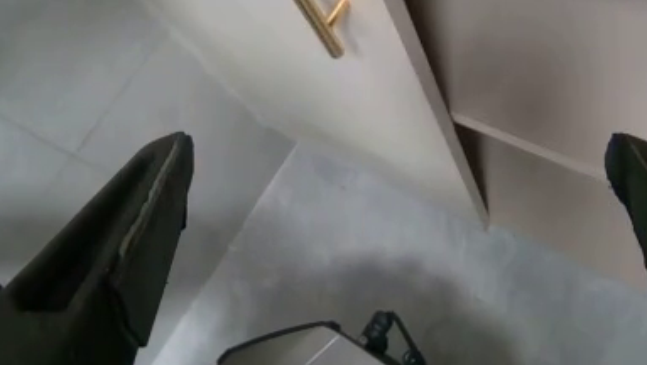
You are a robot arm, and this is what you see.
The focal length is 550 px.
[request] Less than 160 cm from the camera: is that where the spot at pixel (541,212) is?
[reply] Yes.
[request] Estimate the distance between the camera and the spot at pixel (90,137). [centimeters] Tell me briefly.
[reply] 72.4 cm, roughly.
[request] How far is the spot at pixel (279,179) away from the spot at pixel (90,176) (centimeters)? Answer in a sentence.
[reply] That's roughly 36.6 cm.
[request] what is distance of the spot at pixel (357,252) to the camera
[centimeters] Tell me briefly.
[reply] Close to 93.7 cm.
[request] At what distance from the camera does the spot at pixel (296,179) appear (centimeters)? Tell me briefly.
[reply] 103.2 cm, roughly.
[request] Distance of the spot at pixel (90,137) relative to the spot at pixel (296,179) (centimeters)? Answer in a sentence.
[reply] My estimate is 39.8 cm.
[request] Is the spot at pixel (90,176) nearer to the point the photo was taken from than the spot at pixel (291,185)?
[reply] Yes.
